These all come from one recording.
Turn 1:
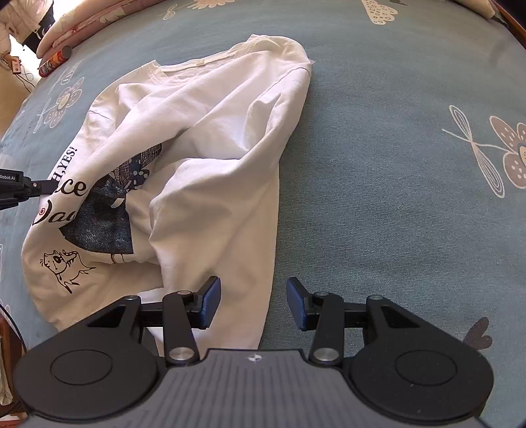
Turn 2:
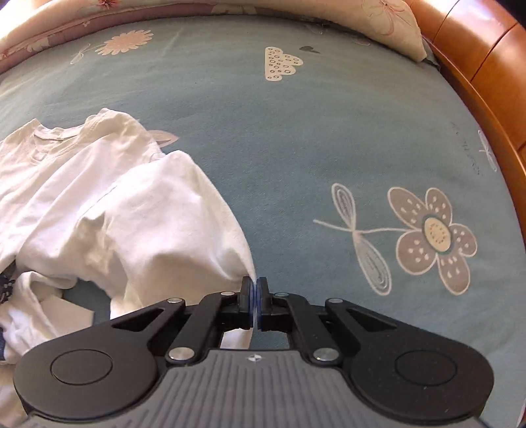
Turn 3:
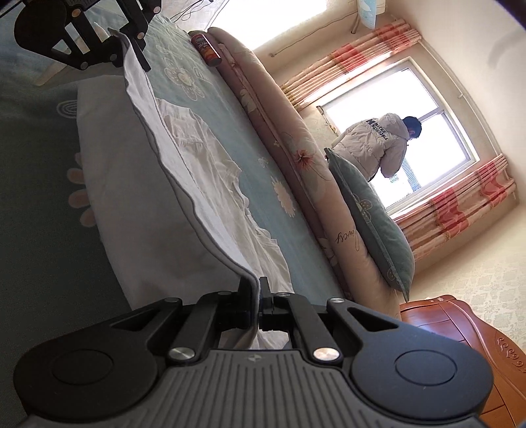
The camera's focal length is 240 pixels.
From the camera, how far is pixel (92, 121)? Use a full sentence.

The image puts pixel (92, 121) at a depth of 14.3 centimeters.

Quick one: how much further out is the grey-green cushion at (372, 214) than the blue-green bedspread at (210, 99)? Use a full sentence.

The depth of the grey-green cushion at (372, 214) exceeds that of the blue-green bedspread at (210, 99) by 26.5 centimeters.

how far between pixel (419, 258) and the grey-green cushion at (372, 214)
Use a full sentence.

Between pixel (419, 258) and the grey-green cushion at (372, 214), the distance is 155.5 centimeters.

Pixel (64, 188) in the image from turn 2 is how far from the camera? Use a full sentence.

The distance between the lens and pixel (64, 188) in the image from turn 2 is 18.5 centimeters.

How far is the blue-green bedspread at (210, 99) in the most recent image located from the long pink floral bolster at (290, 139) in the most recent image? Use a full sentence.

The actual distance between the blue-green bedspread at (210, 99) in the most recent image and the long pink floral bolster at (290, 139) in the most recent image is close to 38.3 centimeters.

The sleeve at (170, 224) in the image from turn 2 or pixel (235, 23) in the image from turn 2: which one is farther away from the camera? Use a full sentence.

In terms of distance to the camera, between the sleeve at (170, 224) in the image from turn 2 and pixel (235, 23) in the image from turn 2 the larger belongs to pixel (235, 23) in the image from turn 2.

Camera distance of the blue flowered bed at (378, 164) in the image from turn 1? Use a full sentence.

The blue flowered bed at (378, 164) in the image from turn 1 sits 20.7 centimeters from the camera.

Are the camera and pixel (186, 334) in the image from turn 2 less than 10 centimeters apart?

yes

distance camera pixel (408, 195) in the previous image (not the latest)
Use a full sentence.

The distance between the lens and pixel (408, 195) in the previous image (not the latest) is 26.2 centimeters.

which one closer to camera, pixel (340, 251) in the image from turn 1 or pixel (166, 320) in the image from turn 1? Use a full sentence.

The nearer to the camera, of pixel (340, 251) in the image from turn 1 and pixel (166, 320) in the image from turn 1, is pixel (166, 320) in the image from turn 1.

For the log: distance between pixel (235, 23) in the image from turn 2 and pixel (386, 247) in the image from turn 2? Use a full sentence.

Measured in 3D, the distance from pixel (235, 23) in the image from turn 2 to pixel (386, 247) in the image from turn 2 is 58.2 centimeters.

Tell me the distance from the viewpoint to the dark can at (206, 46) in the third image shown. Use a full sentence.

Relative to the camera, the dark can at (206, 46) in the third image shown sits at a depth of 88.2 centimeters.

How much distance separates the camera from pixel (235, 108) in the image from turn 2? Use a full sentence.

The z-distance from the camera to pixel (235, 108) in the image from turn 2 is 29.3 centimeters.

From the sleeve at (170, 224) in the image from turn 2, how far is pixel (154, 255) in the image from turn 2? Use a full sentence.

The real-world distance between the sleeve at (170, 224) in the image from turn 2 and pixel (154, 255) in the image from turn 2 is approximately 2.2 centimeters.

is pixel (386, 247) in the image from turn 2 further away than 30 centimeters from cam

no

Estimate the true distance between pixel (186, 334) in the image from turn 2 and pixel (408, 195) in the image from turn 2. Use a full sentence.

The distance from pixel (186, 334) in the image from turn 2 to pixel (408, 195) in the image from turn 2 is 29.8 centimeters.

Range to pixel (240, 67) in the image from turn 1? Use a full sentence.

The distance between the lens and pixel (240, 67) in the image from turn 1 is 25.1 centimeters.

